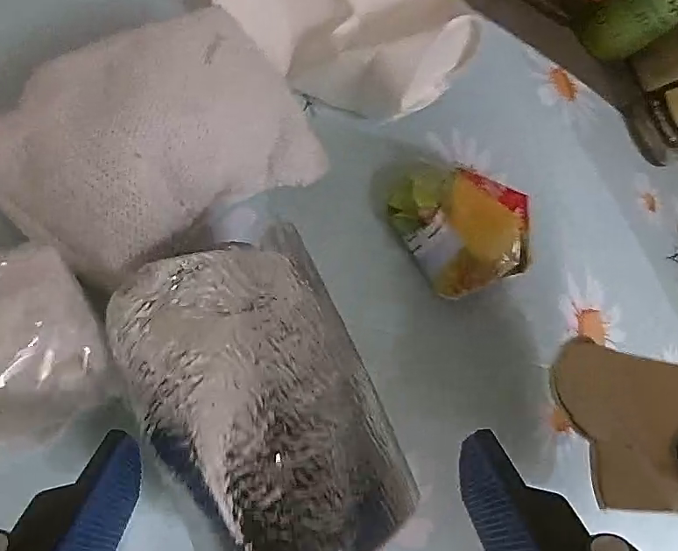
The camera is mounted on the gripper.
Where along the depth axis is point (109, 352), counting from the camera? Report lengths in centimetres. Answer in a sentence.

Its depth is about 12.4 centimetres.

Point (167, 39) is how far from the camera? Report lengths in centimetres. Tell me briefly.

Estimated at 13.2 centimetres.

Which is at a greater distance from the camera, point (404, 204) or point (67, 173)? Tell me briefly.

point (404, 204)

Which sits in front relative to the camera, point (167, 537) or point (50, 251)? Answer in a sentence.

Point (50, 251) is in front.

What is the depth value of point (574, 109)? Report lengths in centimetres. Tell me briefly.

30.5 centimetres.

Roughly how far is point (574, 109) from point (404, 204) in the actual scene? Report lengths in centimetres. Tell me briefly.

Roughly 17.9 centimetres in a straight line.

Kindly provide the distance between point (67, 173) and point (167, 537). Report lengths in centimetres. Tell me briefly.

10.8 centimetres or so.

Judging from the image, how far is point (109, 352) from point (50, 251)? Report lengths in centimetres. Tell me briefly.

Close to 2.9 centimetres.

